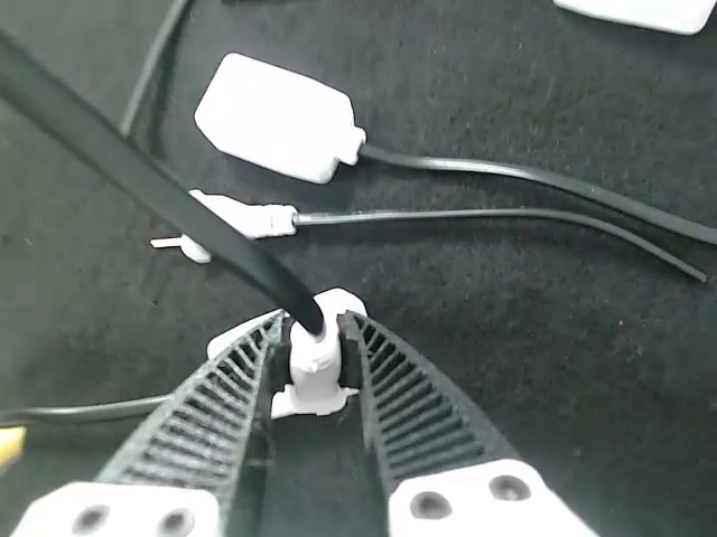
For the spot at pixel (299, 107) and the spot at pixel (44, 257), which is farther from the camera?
The spot at pixel (44, 257).

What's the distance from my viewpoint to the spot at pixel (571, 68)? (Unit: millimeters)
About 168 millimeters.

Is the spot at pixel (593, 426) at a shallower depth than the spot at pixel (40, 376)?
Yes.

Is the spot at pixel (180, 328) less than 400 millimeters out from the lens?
Yes.

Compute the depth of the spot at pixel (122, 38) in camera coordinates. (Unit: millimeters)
About 217 millimeters.

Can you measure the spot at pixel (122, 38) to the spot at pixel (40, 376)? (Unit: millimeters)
About 143 millimeters.

